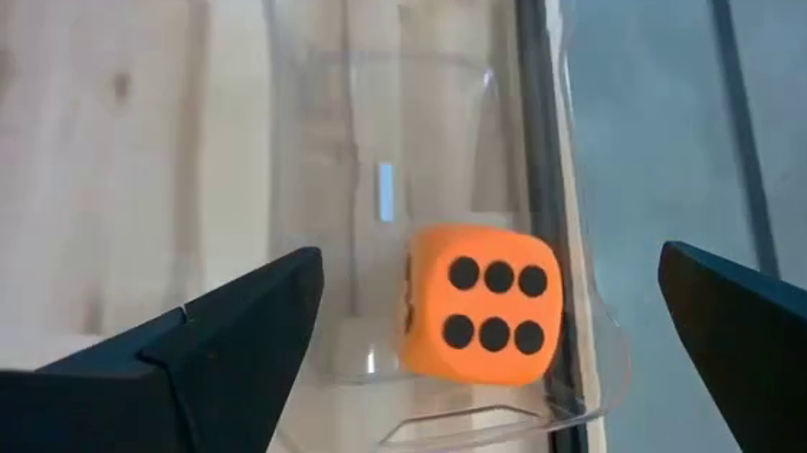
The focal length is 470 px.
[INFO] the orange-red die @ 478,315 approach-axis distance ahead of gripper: 10.4cm.
